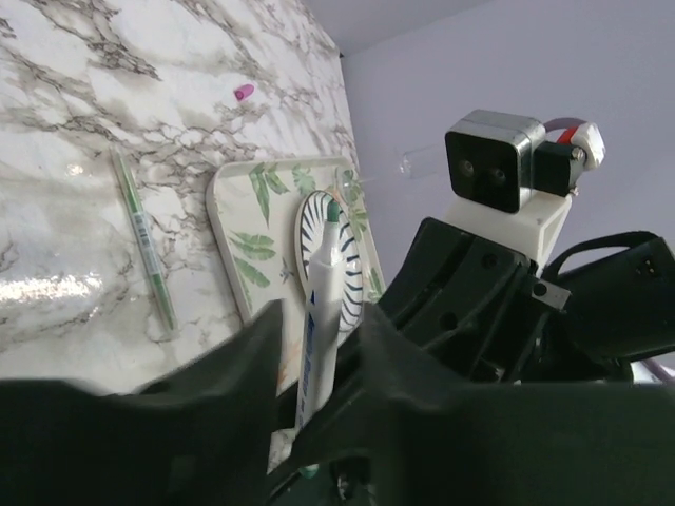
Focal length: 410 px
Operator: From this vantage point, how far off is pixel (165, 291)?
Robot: 32.5 centimeters
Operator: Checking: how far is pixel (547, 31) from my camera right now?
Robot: 81.3 centimeters
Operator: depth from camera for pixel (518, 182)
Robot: 18.9 centimeters
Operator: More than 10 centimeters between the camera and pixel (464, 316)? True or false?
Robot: true
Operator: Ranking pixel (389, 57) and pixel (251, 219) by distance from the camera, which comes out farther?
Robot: pixel (389, 57)
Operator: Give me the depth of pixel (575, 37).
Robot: 79.4 centimeters
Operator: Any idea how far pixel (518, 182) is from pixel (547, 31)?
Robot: 82.1 centimeters
